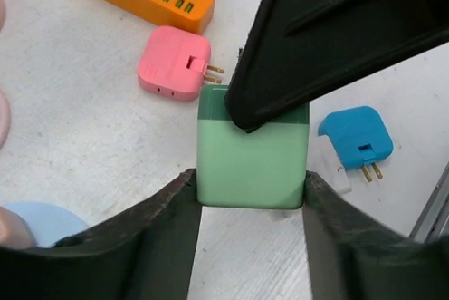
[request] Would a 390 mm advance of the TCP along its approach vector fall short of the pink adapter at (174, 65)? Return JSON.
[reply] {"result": false}
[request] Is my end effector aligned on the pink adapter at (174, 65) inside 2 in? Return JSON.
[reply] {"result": false}
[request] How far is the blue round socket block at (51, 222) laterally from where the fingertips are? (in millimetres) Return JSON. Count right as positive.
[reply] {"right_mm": -135}
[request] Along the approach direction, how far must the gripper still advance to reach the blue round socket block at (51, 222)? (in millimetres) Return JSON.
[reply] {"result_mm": 22}
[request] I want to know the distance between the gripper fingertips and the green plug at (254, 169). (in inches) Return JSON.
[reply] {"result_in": 0.7}
